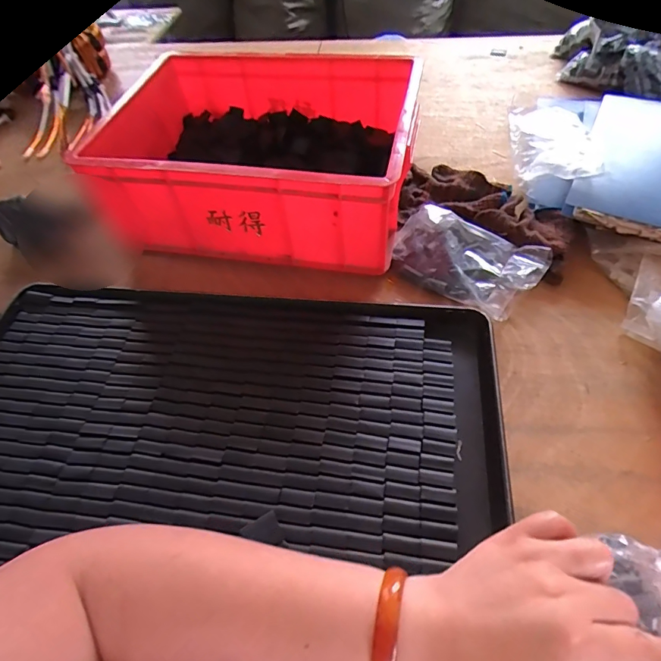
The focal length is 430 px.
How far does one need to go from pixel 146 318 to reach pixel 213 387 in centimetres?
13.4

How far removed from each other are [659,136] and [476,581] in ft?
2.240

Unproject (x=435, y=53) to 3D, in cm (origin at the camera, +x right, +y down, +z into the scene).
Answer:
(23.1, -61.0, 95.6)

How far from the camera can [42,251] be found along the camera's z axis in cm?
63.9

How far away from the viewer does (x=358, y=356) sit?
1.600 ft

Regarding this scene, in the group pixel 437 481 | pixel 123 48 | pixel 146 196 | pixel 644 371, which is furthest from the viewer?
pixel 123 48

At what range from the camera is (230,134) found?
70.8 cm

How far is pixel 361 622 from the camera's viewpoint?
0.239 m

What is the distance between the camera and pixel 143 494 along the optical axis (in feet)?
1.355

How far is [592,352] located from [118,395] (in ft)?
1.747

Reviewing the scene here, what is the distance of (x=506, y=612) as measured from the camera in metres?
0.224

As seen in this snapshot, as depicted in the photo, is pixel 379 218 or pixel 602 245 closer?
pixel 379 218

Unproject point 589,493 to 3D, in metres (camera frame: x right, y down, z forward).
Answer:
(0.240, 0.150, 0.402)

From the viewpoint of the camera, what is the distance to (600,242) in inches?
22.22

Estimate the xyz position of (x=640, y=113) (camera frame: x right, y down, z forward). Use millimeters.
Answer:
(469, -329, 657)

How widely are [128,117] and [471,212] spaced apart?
477mm

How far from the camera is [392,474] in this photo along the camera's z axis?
0.407 meters

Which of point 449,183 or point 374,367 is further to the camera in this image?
point 449,183

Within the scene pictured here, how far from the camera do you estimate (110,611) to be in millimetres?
242

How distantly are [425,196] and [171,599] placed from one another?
1.927ft

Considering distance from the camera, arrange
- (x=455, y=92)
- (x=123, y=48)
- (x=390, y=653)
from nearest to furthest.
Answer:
(x=390, y=653), (x=455, y=92), (x=123, y=48)

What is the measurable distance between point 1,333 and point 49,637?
0.436 meters

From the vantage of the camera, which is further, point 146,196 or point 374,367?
point 146,196
